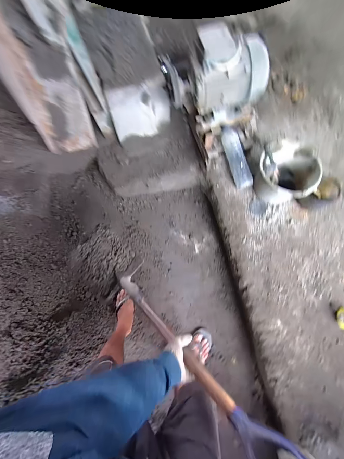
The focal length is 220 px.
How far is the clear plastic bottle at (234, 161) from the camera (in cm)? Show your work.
Edge pixels: (225, 126), (245, 188)
True span ≈ 31.6 cm
Span in pixels = √((245 − 225)² + (188 − 126)²) = 65 px
Distance from the camera = focal length × true span / span in pixels = 220 × 31.6 / 65 = 107.0 cm
